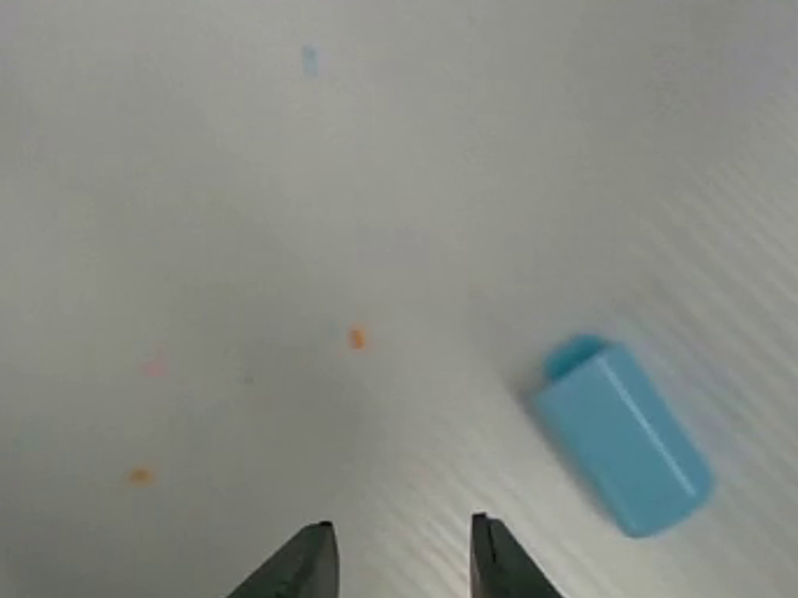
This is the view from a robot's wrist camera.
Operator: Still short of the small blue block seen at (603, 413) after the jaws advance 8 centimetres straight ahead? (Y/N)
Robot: N.
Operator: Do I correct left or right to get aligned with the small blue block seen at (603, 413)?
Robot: right
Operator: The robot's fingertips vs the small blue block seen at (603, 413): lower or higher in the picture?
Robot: Lower.
